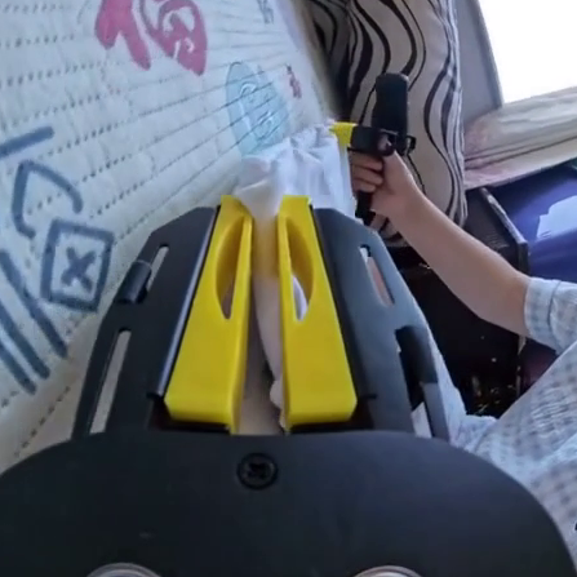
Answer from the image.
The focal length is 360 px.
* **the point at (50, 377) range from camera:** 3.9 inches.
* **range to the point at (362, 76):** 26.4 inches.
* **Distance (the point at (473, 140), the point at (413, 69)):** 21.5 inches.
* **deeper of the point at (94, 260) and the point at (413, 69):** The point at (413, 69).
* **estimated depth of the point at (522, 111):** 39.6 inches.
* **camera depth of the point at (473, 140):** 41.3 inches.
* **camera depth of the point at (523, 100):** 40.7 inches.
